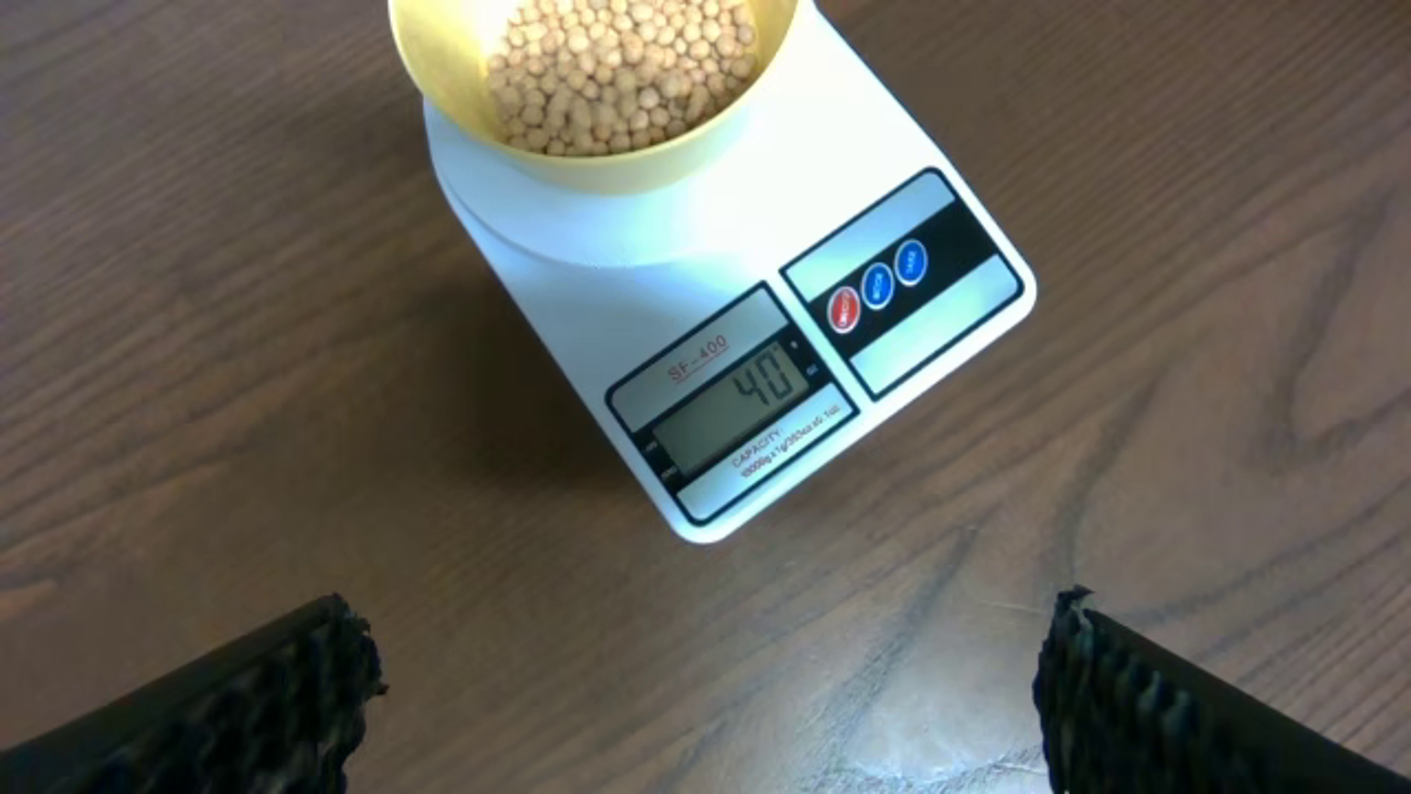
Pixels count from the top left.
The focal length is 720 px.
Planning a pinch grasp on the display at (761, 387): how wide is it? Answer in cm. 2.0cm
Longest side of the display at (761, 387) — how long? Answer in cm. 5.1cm
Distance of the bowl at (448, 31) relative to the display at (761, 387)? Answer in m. 0.145m
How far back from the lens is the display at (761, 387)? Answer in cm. 24.1cm
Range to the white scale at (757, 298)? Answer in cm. 24.3cm
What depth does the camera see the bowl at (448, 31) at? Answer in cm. 21.3cm
